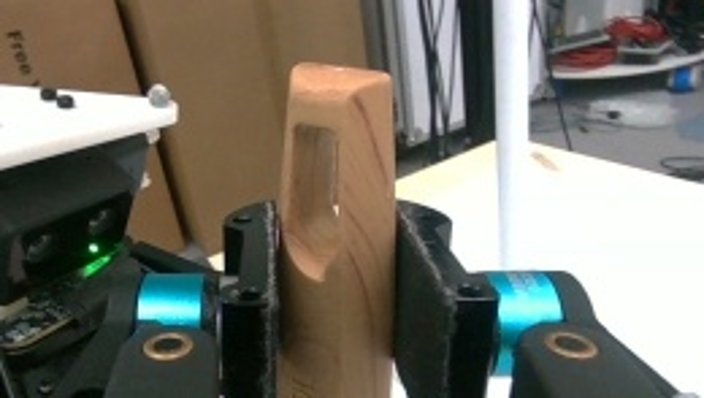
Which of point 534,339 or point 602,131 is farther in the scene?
point 602,131

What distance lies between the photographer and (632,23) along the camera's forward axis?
2.861 metres

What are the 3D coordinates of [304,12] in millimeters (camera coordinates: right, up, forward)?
(-149, 562, 1803)

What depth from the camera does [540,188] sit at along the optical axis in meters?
0.618

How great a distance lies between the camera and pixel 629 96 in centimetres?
280.8

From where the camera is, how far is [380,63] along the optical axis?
214.2 centimetres

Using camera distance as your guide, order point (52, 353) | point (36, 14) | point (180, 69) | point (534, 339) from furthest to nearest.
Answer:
point (180, 69) → point (36, 14) → point (52, 353) → point (534, 339)

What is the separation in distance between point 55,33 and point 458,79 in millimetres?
1027

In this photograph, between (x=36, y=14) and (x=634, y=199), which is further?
(x=36, y=14)

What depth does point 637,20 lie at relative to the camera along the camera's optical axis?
9.612 feet

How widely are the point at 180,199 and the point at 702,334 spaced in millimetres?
1506

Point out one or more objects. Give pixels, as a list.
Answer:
- handle (339,312)

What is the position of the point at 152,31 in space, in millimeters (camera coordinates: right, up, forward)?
(-529, 446, 1528)

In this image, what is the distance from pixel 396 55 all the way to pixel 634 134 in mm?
1009

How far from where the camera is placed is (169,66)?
1573 mm

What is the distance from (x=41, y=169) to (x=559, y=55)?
3.035 meters

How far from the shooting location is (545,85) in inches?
108.95

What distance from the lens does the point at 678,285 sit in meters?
0.448
